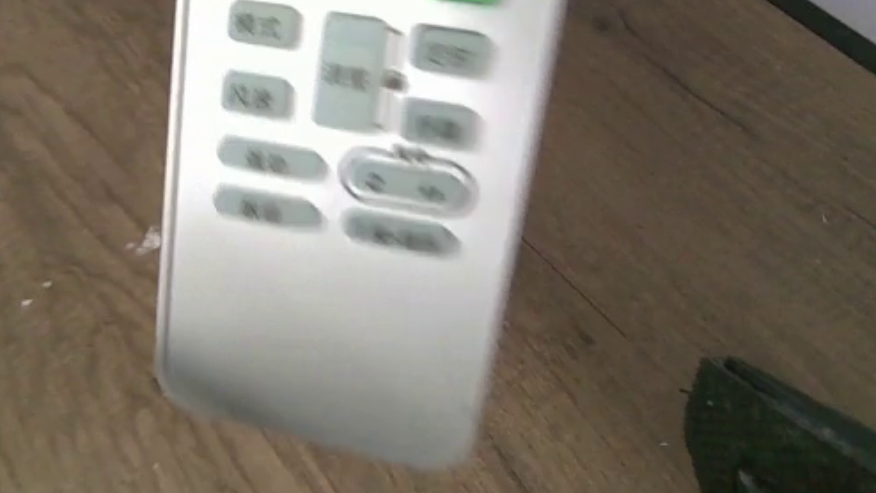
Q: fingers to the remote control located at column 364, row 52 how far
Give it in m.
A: 0.05 meters
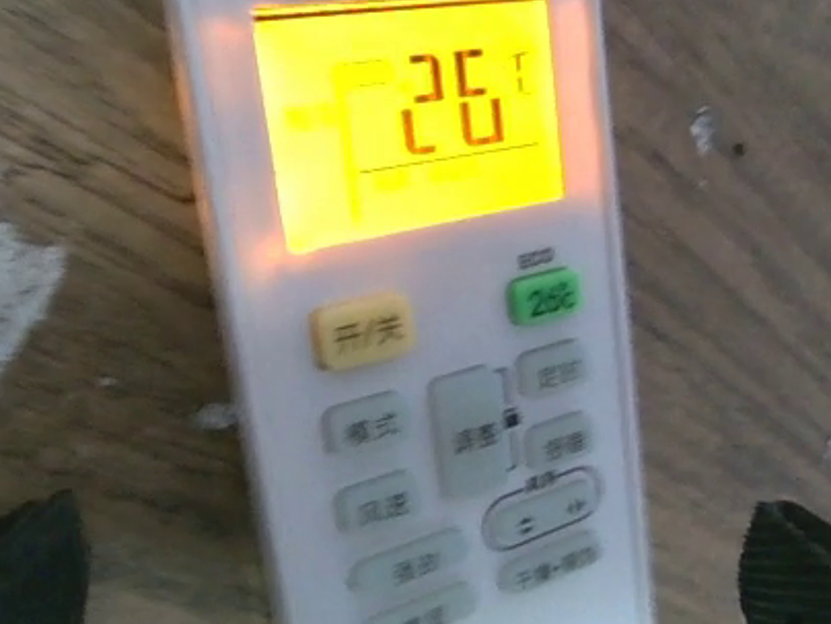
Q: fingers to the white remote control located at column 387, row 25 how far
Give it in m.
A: 0.06 meters
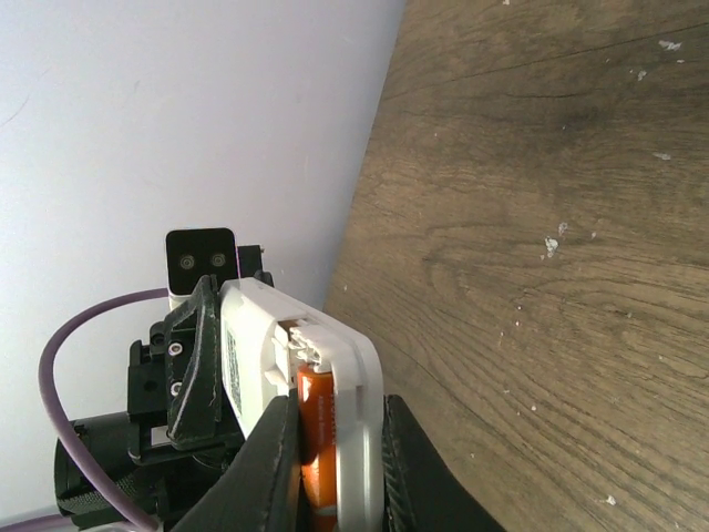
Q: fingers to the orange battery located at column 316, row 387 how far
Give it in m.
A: 0.02 meters
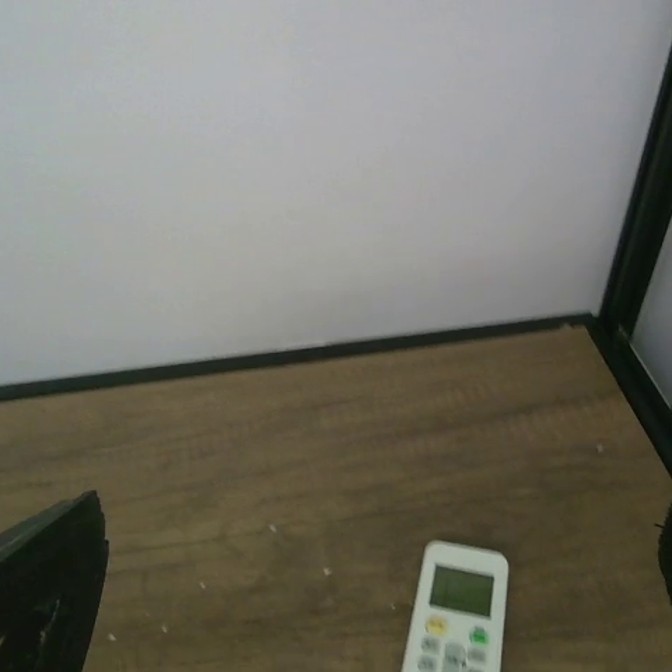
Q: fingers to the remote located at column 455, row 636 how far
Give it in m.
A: 0.27 meters
